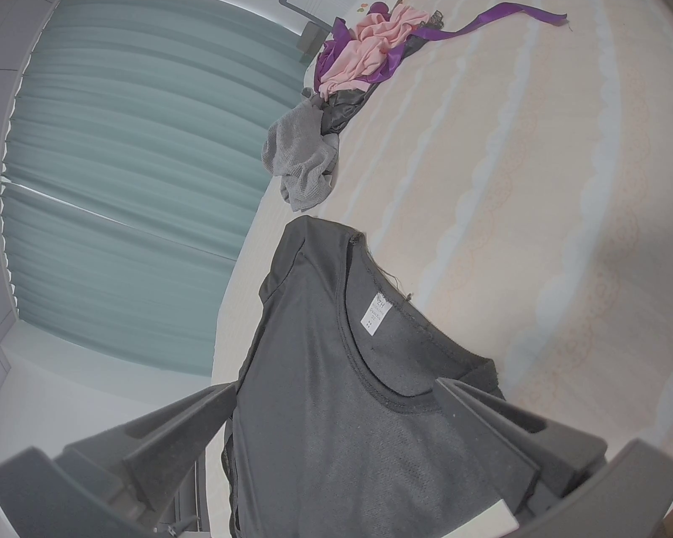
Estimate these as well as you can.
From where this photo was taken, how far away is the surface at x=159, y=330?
170.2 cm.
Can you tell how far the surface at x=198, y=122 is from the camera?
110.3 cm.
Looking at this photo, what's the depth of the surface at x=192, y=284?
161.9 cm.
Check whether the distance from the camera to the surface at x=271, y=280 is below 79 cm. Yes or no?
Yes.
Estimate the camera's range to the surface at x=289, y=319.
31.3 cm.
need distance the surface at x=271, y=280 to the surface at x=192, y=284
166.4 cm.
